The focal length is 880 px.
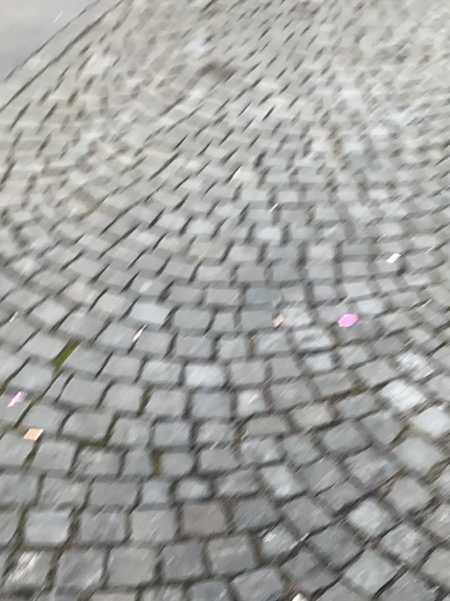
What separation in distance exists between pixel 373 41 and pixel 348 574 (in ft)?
7.59

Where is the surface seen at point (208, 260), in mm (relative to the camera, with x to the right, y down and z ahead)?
(-43, -105, 2337)

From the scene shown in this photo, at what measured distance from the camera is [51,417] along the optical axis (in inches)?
75.7

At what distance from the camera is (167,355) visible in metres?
2.07

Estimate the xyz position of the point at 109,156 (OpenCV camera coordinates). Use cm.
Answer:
(-35, -43, 273)

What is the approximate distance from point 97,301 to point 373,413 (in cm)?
76

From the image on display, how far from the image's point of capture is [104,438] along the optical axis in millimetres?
1872

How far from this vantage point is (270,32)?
3.38m

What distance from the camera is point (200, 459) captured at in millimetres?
1823

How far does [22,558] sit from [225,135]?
159cm

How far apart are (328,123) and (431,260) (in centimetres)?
75

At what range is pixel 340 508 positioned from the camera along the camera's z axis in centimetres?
171

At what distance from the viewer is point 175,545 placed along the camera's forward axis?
1648 mm

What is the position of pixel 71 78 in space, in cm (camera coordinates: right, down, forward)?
(-53, -76, 312)

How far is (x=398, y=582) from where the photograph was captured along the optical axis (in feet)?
5.14

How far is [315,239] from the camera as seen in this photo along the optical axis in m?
2.40
